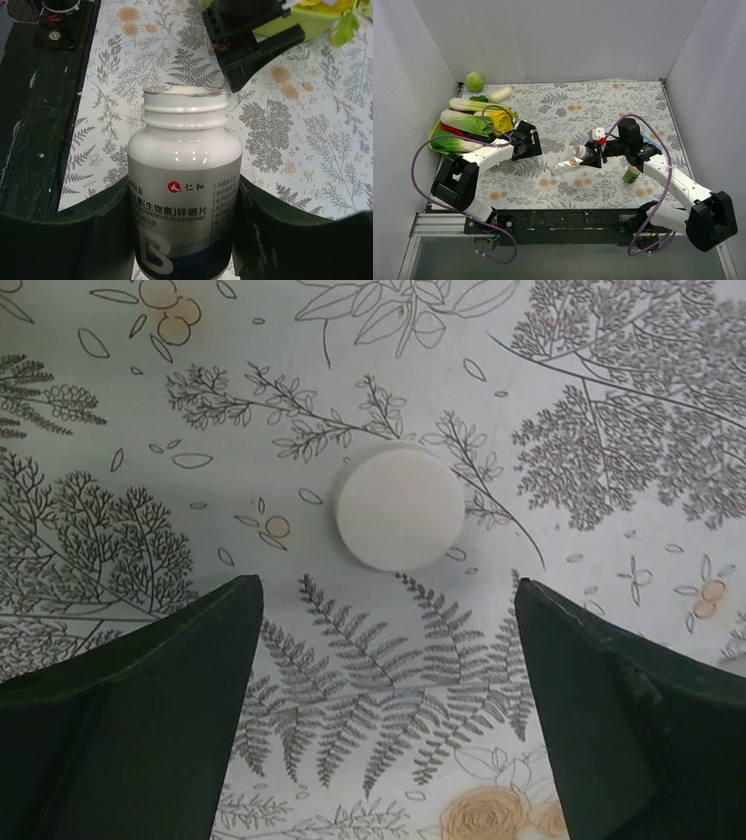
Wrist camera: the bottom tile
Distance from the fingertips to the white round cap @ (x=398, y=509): 0.03 m.
